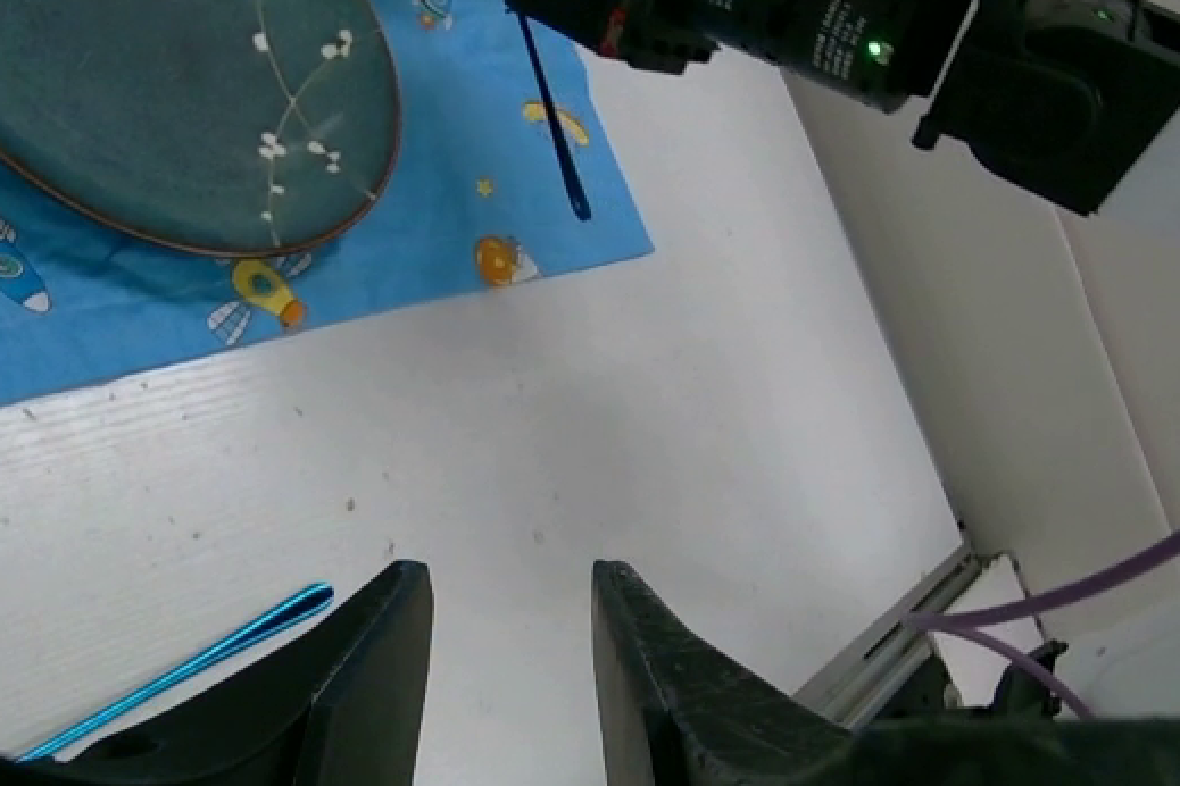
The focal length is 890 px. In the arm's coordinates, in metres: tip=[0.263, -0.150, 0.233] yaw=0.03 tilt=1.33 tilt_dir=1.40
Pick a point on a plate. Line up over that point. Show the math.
Plate: pixel (187, 78)
Spot straight below the gripper: (123, 708)
Offset right in the picture ≈ -0.020 m (measured in the arm's xy plane; from this camera angle, the point appears right of the landing spot)
Offset up in the picture ≈ 0.266 m
Picture right, in the arm's axes = (cos(yaw), sin(yaw)) = (cos(0.03), sin(0.03)) = (1.000, 0.030)
Picture up, in the arm's axes = (-sin(yaw), cos(yaw)) = (-0.030, 1.000)
Move = offset right × picture right + offset up × picture up = -0.020 × (1.000, 0.030) + 0.266 × (-0.030, 1.000) = (-0.028, 0.265) m
Goal = tip + move = (0.263, -0.150) + (-0.028, 0.265) = (0.235, 0.115) m
Distance to move = √((-0.028)² + 0.265²) = 0.266 m
Lined up already (within 0.02 m)? 0.266 ≥ 0.02, so no
